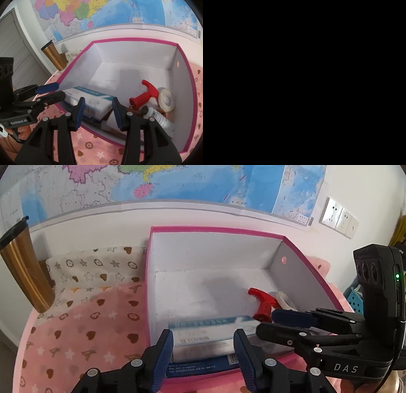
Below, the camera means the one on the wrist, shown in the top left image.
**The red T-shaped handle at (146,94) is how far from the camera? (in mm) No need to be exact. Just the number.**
160

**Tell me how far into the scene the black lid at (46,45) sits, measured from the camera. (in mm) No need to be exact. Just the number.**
327

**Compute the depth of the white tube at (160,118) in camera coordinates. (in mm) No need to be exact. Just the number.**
86

